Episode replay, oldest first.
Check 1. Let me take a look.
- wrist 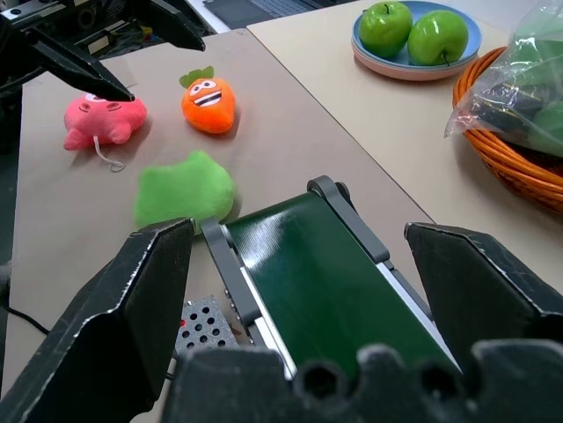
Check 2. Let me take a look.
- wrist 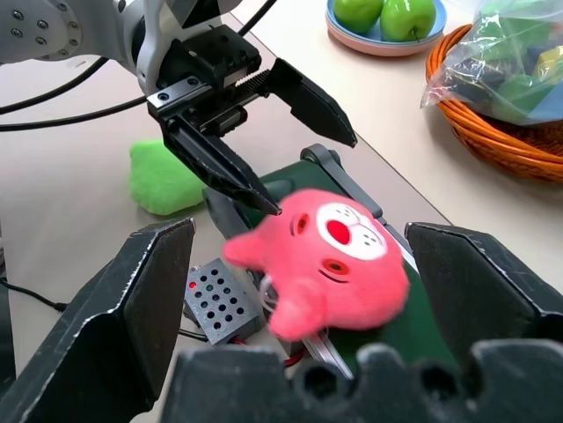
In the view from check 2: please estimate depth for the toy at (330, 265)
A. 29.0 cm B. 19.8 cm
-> B
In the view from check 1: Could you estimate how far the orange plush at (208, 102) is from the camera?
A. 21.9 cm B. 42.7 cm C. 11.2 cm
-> B
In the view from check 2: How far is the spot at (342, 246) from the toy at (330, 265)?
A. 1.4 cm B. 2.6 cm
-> A
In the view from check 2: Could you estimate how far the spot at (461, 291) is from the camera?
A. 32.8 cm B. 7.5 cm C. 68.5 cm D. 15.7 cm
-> B
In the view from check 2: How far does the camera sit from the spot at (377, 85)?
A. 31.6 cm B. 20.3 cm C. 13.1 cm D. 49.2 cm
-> D
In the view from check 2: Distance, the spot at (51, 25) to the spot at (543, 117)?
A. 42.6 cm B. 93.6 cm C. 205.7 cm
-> A
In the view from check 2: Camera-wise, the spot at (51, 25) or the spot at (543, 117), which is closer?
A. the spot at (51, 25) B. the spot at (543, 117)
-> A
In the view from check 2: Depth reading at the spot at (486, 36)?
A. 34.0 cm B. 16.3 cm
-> A
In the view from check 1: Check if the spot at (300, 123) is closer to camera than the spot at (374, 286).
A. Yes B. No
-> B
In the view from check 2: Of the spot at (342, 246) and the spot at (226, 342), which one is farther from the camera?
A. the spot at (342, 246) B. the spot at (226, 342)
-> B
